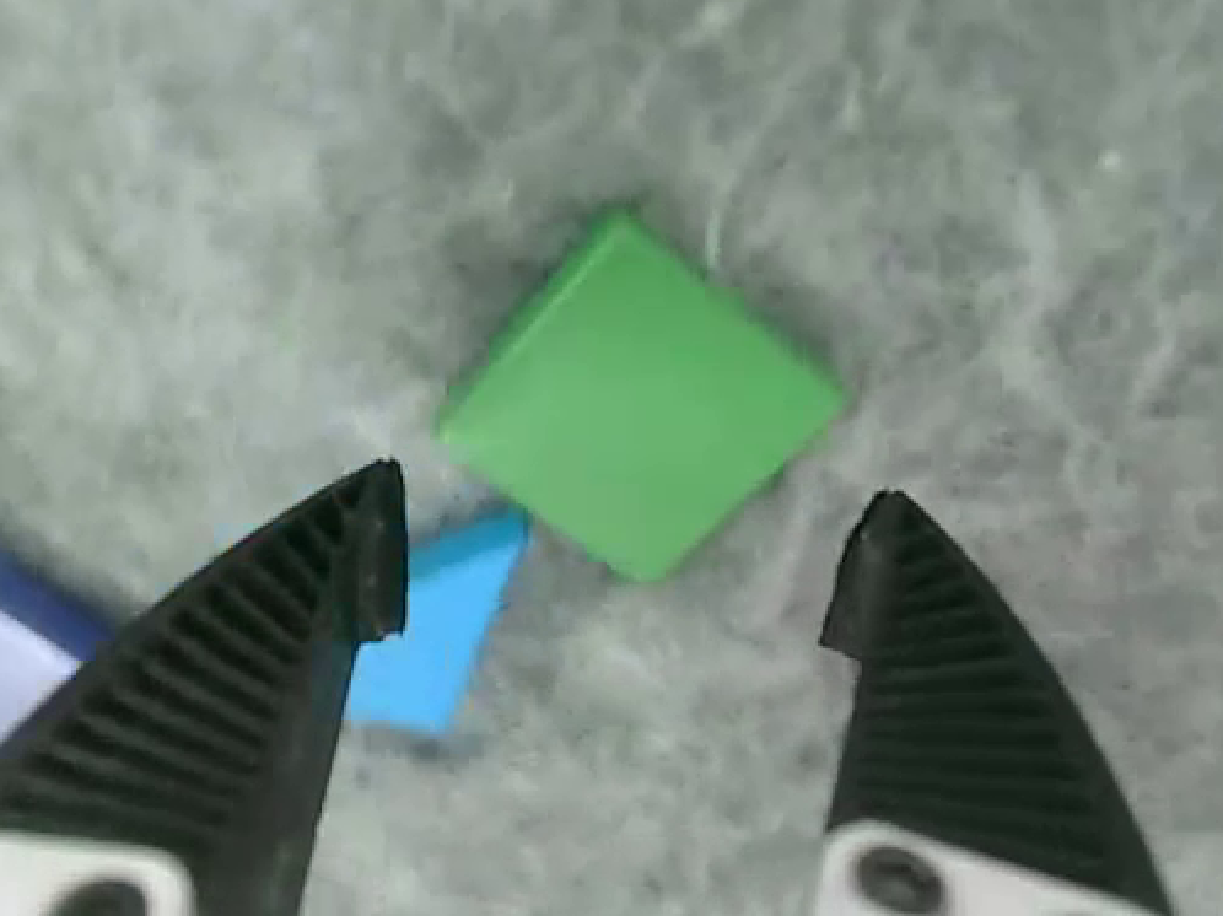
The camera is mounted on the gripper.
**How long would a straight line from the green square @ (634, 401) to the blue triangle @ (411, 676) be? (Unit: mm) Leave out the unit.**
50

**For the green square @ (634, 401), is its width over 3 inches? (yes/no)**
No.

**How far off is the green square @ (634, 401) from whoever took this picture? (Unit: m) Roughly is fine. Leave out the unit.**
0.13

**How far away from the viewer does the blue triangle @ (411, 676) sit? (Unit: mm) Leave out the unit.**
149

